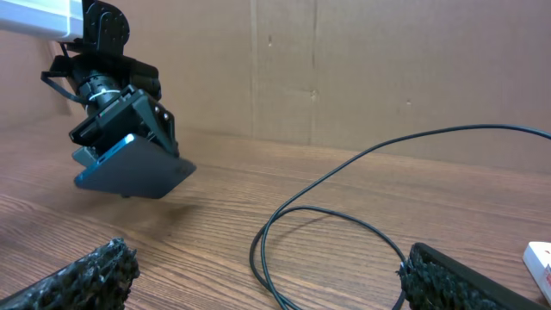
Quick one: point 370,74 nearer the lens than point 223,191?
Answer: No.
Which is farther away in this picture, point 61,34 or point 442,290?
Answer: Point 61,34.
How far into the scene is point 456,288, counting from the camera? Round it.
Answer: 0.07 metres.
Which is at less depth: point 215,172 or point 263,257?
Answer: Point 263,257.
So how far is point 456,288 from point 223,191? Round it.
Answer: 0.43 metres.
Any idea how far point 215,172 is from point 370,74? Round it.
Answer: 0.36 metres.
